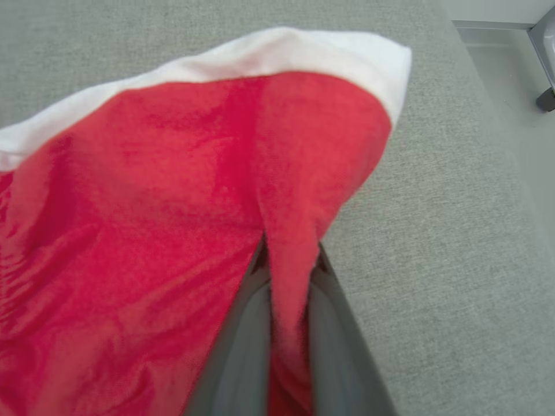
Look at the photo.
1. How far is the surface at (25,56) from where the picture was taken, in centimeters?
About 16.3cm
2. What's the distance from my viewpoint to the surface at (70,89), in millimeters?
About 158mm
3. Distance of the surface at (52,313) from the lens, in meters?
About 0.124m
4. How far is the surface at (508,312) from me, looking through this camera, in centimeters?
About 15.7cm
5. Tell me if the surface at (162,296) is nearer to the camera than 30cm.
Yes
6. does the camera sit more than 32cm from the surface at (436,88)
No
